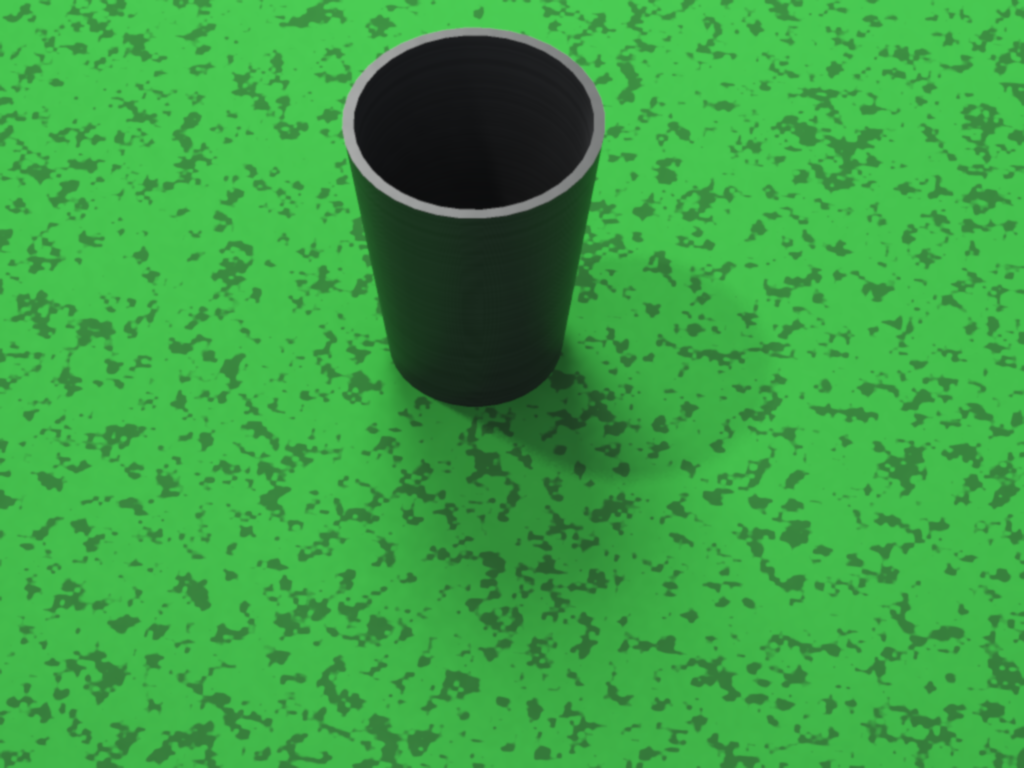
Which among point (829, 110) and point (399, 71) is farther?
point (829, 110)

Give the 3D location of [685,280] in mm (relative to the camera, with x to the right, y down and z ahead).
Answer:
(50, -30, 1238)

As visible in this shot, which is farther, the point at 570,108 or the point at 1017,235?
the point at 1017,235

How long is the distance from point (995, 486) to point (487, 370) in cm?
14.5

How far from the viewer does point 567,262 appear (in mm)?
1171

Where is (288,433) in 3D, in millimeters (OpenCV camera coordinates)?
(-63, 14, 1201)

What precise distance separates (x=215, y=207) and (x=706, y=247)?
0.473 ft

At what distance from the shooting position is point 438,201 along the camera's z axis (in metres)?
1.213

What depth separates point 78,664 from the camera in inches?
45.24

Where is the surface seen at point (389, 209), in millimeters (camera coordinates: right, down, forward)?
(-33, -46, 1142)

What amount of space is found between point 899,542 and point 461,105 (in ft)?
0.562

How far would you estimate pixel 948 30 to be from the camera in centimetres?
130.3

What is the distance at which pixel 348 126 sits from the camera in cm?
115.3

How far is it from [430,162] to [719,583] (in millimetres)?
145

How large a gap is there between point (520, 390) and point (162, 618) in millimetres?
124

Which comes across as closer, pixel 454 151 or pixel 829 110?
pixel 454 151

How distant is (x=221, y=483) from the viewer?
1.189m

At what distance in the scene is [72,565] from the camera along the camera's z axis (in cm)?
117.1

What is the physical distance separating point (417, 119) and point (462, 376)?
0.073m

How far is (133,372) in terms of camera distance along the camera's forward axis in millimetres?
1215

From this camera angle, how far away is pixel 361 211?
45.88 inches
